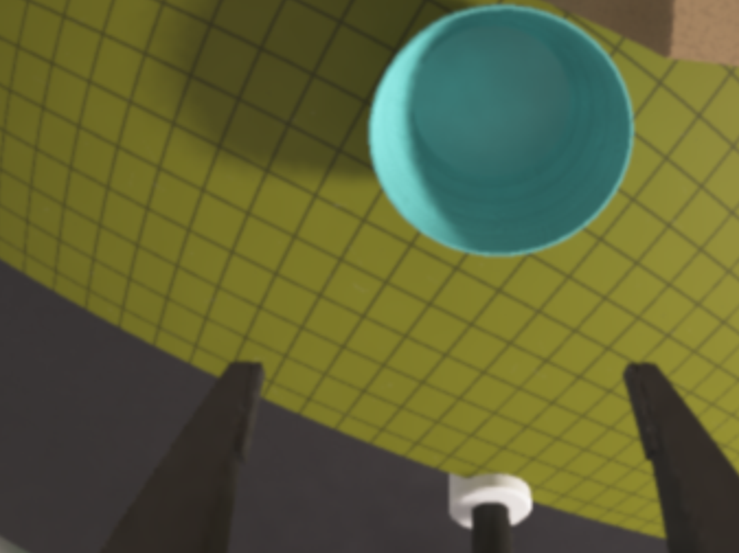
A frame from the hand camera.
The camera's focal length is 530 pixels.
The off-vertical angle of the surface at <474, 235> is 4 degrees.
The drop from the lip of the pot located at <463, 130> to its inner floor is 72 millimetres.
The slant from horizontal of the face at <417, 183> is 77 degrees.
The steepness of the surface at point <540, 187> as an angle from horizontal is 70 degrees.
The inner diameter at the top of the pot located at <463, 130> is 134 millimetres.
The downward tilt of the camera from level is 56 degrees.
